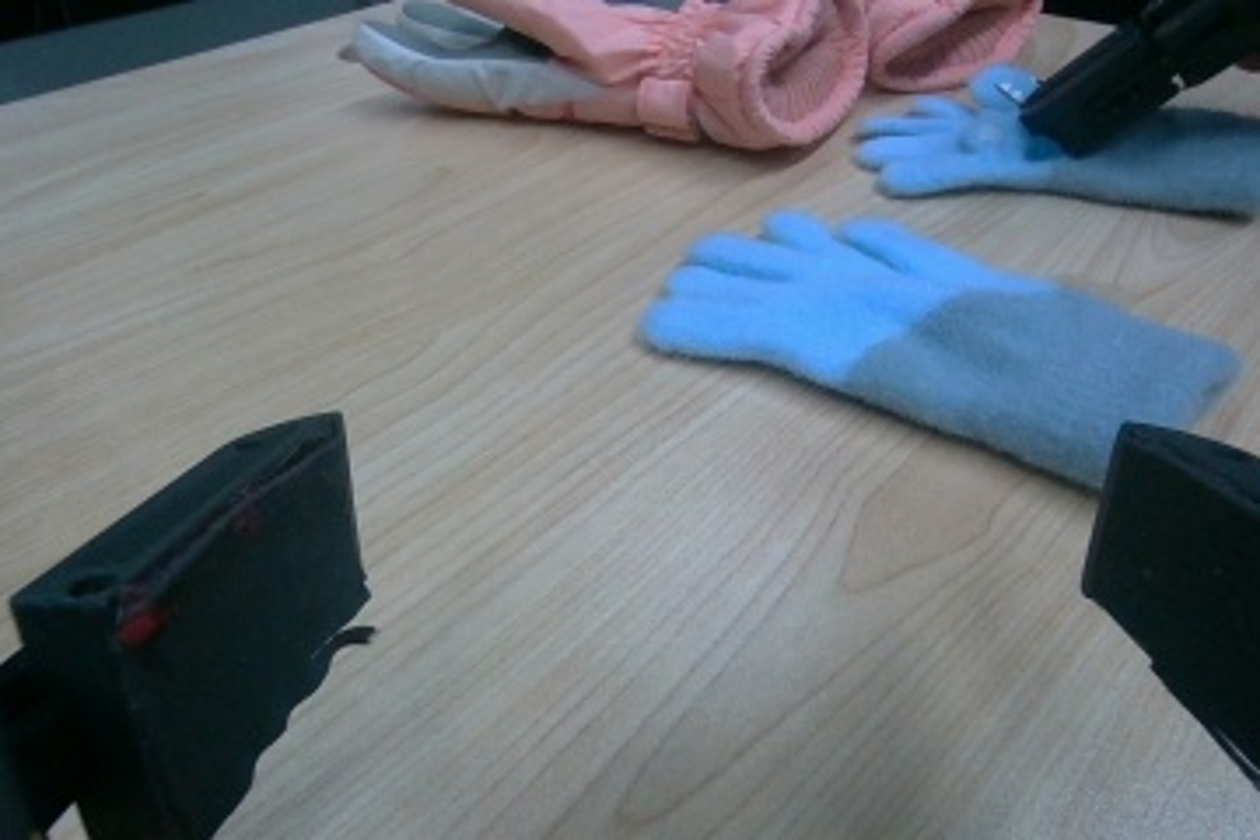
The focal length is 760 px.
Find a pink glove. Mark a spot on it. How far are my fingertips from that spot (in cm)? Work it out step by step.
Where the fingertips would meet: at (720, 464), depth ~ 11.2 cm
Pink glove: at (736, 71), depth ~ 24.6 cm
Ahead = object depth - fingertip depth = 24.6 - 11.2 = 13.4 cm
Right of the fingertips ~ 1.8 cm
Down from the fingertips ~ -12.0 cm
Distance = sqrt(ahead**2 + right**2 + down**2) = sqrt(13.4**2 + 1.8**2 + (-12.0)**2) = 18.1 cm
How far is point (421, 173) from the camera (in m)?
0.293
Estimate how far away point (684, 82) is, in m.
0.269
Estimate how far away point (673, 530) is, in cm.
15.6
